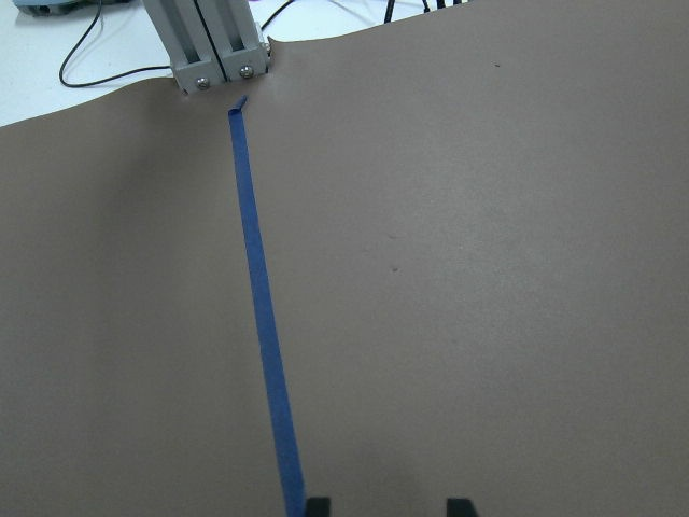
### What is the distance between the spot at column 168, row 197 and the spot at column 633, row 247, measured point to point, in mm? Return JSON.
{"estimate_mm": 273}

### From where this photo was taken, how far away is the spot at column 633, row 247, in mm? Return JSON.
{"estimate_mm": 257}

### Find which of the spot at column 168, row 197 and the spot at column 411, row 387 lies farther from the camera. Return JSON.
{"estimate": "spot at column 168, row 197"}

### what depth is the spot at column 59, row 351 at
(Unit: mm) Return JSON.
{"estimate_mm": 272}

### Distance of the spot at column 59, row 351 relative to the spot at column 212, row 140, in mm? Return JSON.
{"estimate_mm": 163}

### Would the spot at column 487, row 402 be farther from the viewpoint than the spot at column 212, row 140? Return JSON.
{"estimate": false}

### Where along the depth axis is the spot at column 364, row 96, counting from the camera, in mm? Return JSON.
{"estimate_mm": 346}

